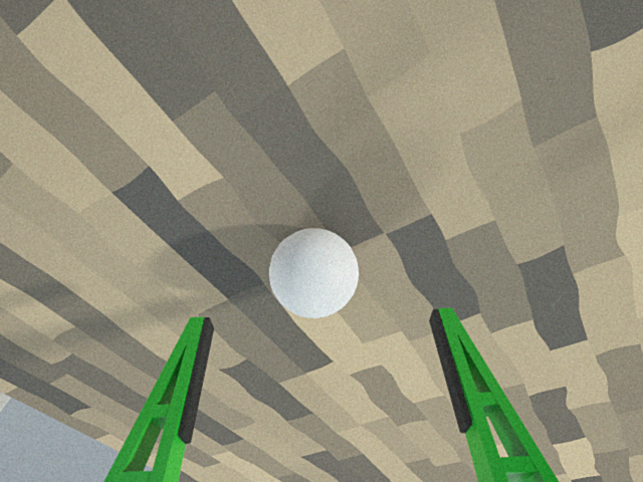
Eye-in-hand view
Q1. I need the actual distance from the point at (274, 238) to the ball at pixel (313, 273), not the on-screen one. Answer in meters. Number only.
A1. 0.032

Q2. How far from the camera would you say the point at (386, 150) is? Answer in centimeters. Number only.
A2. 11.5

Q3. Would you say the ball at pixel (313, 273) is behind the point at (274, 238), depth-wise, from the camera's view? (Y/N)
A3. N

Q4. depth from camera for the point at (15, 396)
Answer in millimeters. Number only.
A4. 209

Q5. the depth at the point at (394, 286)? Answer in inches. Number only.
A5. 5.9

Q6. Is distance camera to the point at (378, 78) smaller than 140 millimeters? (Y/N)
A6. Y

